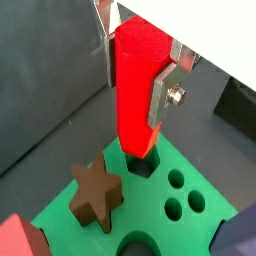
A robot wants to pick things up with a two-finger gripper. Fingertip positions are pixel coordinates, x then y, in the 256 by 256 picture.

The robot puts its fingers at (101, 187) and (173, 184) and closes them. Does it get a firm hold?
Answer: No

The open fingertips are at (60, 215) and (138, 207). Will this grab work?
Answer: Yes

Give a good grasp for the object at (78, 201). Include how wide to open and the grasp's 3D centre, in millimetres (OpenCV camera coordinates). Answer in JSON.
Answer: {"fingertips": [[65, 218], [127, 180]], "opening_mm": 77, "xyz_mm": [-31, 60, 180]}

